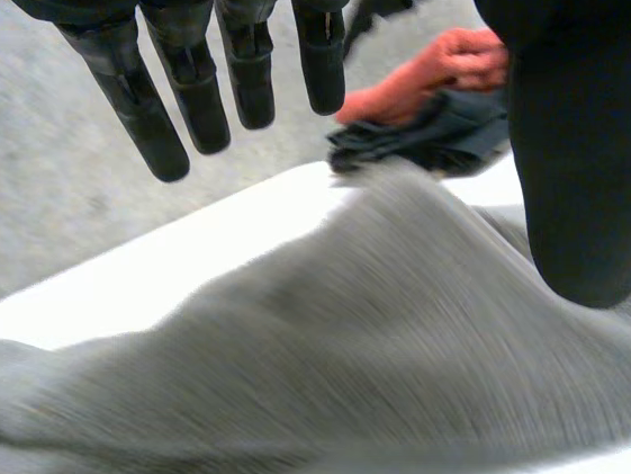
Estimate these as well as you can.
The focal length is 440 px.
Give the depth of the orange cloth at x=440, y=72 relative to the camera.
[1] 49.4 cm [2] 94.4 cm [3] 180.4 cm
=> [1] 49.4 cm
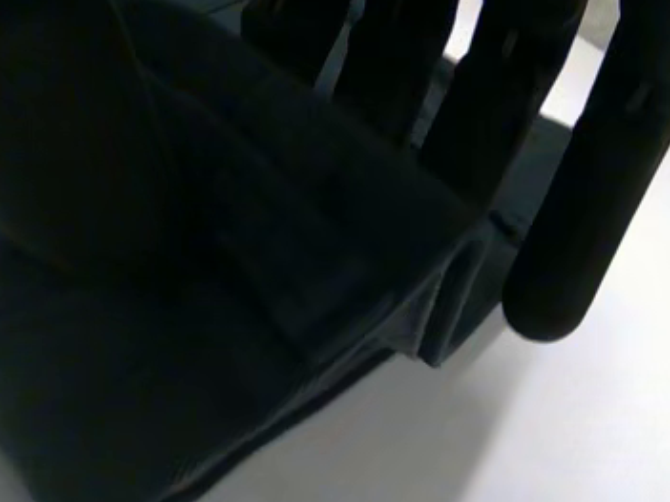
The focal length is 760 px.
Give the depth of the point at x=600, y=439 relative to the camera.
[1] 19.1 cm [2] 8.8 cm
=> [1] 19.1 cm
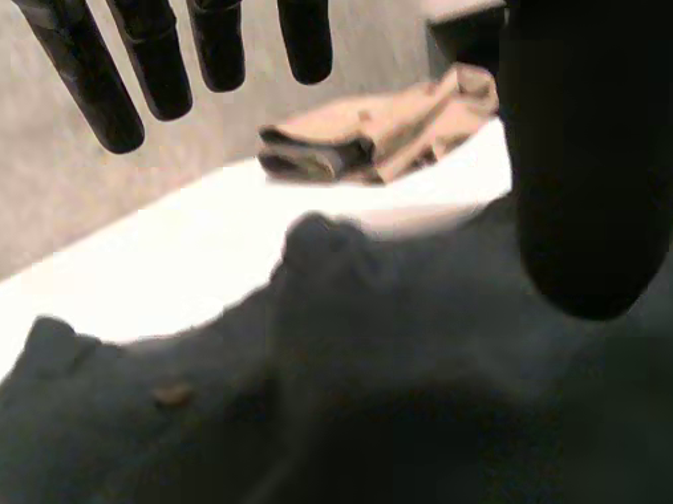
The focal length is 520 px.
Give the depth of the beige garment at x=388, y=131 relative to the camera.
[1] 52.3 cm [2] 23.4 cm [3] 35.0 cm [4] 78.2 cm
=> [1] 52.3 cm
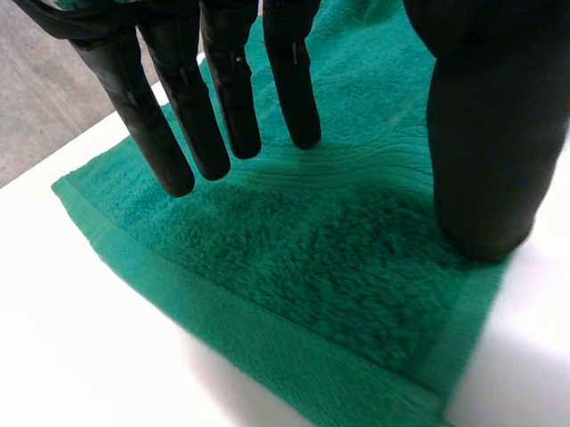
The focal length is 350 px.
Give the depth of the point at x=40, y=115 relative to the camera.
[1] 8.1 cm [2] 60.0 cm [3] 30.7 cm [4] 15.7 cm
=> [2] 60.0 cm
